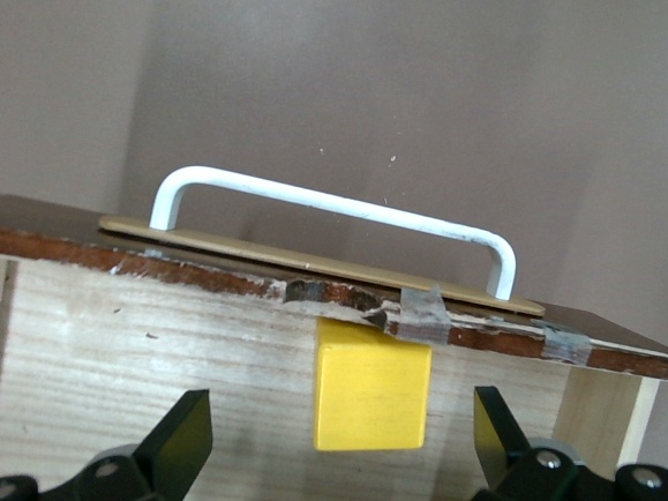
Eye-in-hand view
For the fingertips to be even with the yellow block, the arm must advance 24 mm.
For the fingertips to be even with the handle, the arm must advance 33 mm.
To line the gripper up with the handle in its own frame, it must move 66 mm up.
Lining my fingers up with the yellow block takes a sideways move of 12 mm right.
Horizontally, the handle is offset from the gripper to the left.
